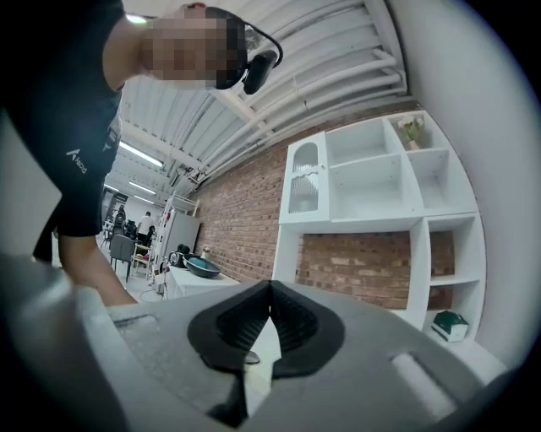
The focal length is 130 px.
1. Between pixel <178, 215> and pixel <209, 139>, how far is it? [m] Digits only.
1.61
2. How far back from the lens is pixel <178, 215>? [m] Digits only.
2.07
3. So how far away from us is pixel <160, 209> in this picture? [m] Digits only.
5.00
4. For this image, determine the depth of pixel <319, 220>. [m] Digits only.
0.61
